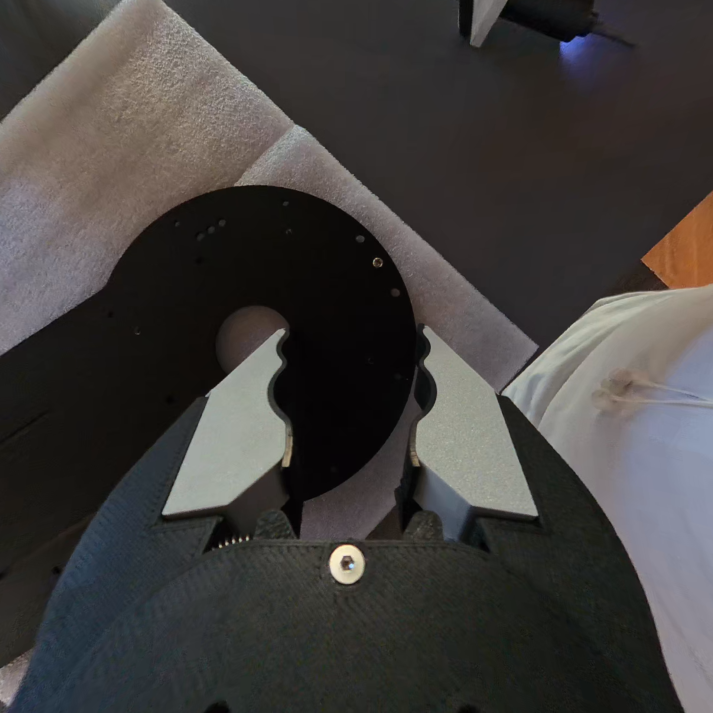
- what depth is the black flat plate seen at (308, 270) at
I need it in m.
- Close to 0.149 m.
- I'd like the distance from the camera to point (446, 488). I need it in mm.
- I'd estimate 66 mm.
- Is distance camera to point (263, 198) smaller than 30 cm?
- Yes.
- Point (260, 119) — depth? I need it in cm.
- Roughly 15.7 cm.
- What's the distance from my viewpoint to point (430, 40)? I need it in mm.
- About 160 mm from the camera.
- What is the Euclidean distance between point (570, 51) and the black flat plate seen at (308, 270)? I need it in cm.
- I get 18.3 cm.
